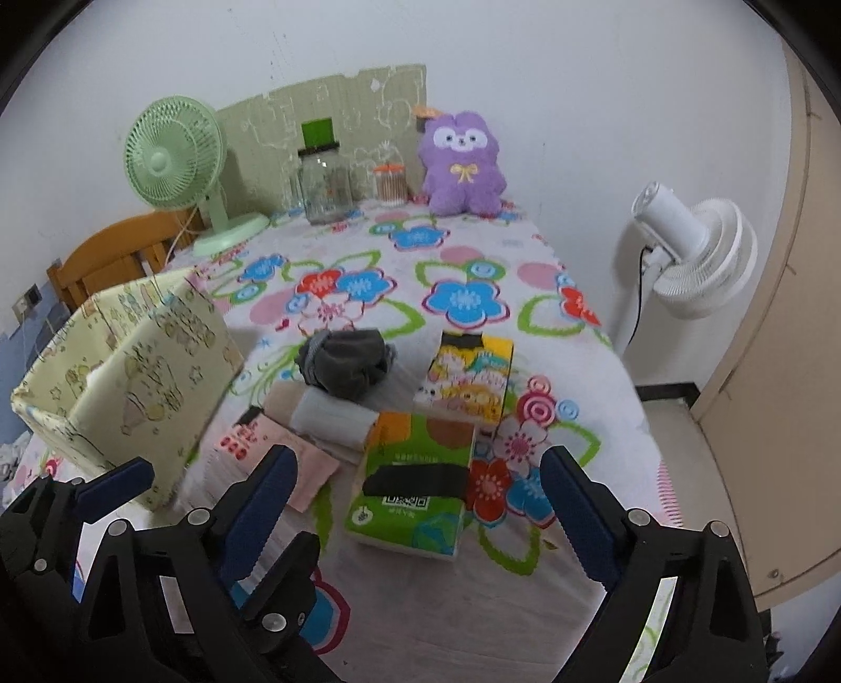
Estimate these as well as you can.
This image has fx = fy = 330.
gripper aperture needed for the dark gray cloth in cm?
Around 5.9 cm across.
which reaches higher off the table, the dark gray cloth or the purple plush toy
It's the purple plush toy.
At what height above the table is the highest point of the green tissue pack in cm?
Its top is 2.8 cm up.
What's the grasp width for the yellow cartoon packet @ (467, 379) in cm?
5.0 cm or so.
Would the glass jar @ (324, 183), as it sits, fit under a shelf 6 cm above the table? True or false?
False.
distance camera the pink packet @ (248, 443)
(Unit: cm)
It's 18.6 cm away.
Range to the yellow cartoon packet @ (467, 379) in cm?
Approximately 19.4 cm.
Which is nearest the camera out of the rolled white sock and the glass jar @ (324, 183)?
It's the rolled white sock.
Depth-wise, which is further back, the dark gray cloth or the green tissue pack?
I think the dark gray cloth.
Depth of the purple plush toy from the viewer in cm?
Roughly 43.9 cm from the viewpoint.
